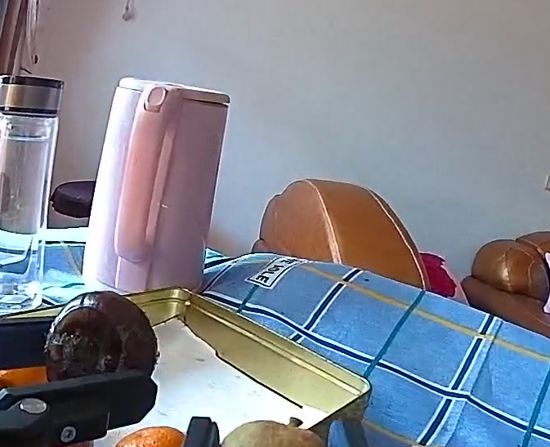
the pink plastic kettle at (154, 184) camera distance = 0.44 metres
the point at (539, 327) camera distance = 1.98 metres
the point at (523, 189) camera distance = 2.67 metres
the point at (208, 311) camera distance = 0.41 metres
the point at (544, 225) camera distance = 2.71 metres
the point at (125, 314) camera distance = 0.16 metres
